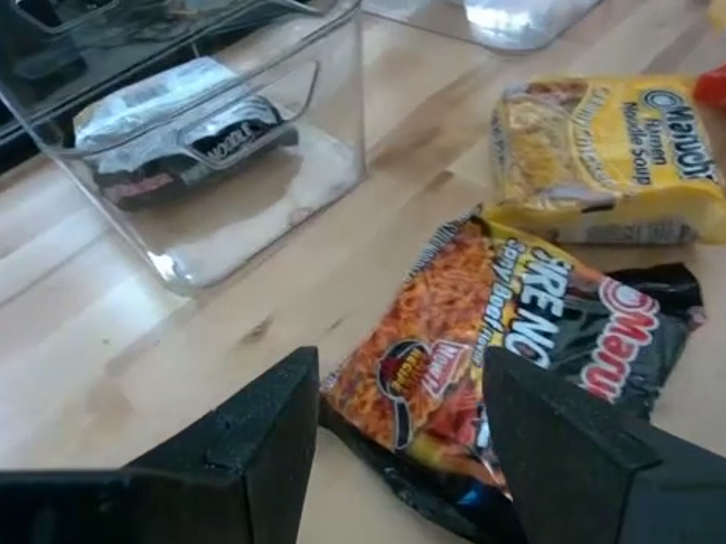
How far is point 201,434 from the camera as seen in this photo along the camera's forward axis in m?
0.067

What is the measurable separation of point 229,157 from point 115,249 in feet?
0.299

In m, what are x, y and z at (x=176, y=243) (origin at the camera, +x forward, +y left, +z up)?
(0.308, 0.115, 0.018)

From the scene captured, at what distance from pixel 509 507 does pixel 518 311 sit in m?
0.077

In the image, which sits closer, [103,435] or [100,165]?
[103,435]

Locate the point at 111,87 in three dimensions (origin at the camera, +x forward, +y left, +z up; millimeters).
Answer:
(421, 213, 155)

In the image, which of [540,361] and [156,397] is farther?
[156,397]

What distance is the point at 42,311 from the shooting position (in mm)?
286

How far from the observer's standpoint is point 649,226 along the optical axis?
242mm

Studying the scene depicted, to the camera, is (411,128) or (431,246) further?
(411,128)

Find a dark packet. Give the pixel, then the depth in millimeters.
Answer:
[457, 325], 205 millimeters

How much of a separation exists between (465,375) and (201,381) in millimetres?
129

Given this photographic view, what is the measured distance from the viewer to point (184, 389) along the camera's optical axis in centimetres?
24.1

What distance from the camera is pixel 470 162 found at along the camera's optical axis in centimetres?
31.7

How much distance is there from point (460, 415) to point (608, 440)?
0.396 feet

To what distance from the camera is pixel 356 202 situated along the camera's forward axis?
1.014 feet

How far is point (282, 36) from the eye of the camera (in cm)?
46.0

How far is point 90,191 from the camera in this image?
33.1cm
